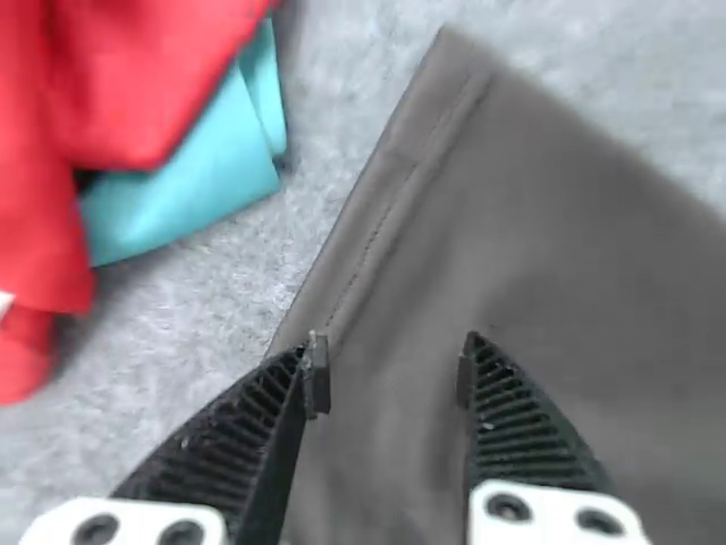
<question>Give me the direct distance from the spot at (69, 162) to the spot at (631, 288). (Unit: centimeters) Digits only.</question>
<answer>16.1</answer>
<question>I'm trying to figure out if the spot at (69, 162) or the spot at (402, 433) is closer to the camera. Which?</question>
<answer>spot at (69, 162)</answer>
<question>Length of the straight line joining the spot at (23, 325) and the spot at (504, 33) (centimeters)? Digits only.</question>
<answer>15.1</answer>
